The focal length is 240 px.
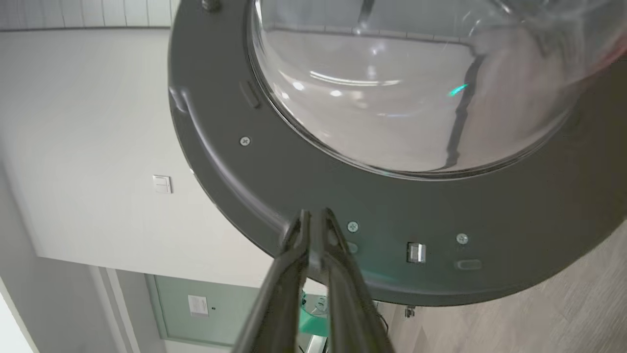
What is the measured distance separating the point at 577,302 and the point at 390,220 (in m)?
0.659

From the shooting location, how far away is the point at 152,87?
1053 mm

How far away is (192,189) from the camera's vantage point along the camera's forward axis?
1.151 m

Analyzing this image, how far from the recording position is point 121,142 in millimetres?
1083

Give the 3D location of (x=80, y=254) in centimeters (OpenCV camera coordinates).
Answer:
(-128.8, 41.4, 127.2)

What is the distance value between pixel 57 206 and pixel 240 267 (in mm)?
1015

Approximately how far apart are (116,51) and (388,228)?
1.414 metres

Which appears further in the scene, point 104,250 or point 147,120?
point 104,250

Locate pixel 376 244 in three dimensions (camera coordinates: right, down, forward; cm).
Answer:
(3.1, 3.2, 11.6)

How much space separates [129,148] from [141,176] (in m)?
0.140

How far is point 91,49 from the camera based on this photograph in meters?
1.023

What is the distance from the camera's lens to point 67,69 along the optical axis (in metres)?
1.050

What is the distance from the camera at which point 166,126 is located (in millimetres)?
1072

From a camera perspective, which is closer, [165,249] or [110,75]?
[110,75]

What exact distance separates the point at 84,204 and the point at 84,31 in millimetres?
821

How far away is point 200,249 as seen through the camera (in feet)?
4.158

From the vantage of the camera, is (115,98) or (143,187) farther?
(143,187)

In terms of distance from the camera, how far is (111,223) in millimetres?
1214

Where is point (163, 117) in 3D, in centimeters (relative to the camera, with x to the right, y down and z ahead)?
(-67.1, -27.8, 106.3)

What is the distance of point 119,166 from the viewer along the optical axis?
1.118 metres

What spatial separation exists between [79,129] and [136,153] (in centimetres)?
29.5
